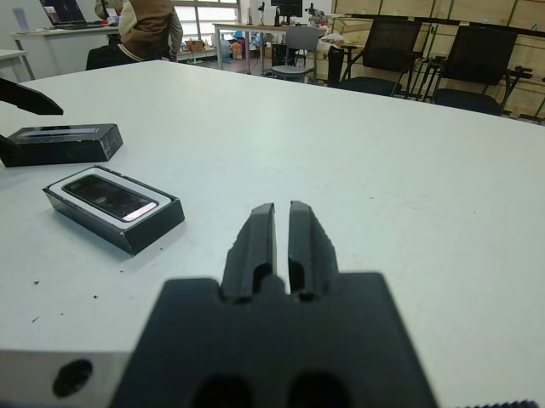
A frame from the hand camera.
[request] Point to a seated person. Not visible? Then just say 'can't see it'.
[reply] (147, 25)
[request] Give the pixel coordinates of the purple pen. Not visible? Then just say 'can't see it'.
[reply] can't see it
